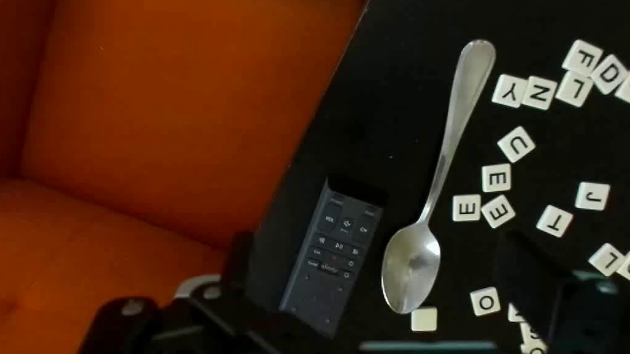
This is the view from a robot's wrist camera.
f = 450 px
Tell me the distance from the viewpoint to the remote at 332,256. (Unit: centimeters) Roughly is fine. 32cm
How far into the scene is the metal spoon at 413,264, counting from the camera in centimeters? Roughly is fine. 33cm
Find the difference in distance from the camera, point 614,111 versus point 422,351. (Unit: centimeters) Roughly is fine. 22cm
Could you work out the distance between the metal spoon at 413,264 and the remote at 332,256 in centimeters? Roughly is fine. 6cm
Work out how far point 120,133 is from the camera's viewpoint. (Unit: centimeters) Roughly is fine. 75cm
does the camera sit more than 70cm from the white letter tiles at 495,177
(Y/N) N
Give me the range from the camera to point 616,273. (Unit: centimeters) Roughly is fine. 34cm
